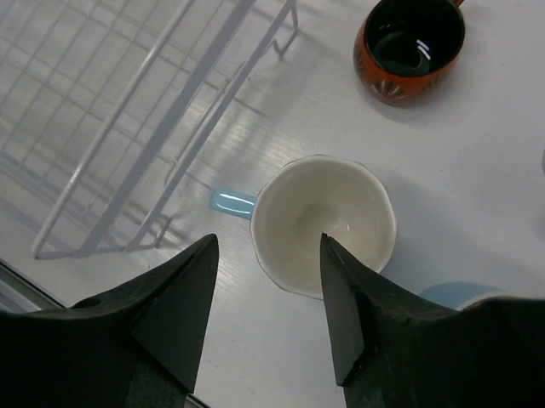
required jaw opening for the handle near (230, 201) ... 15 millimeters
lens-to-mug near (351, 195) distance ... 212 millimeters
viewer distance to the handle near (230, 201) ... 212 millimeters
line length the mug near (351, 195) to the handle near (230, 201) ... 77 millimeters
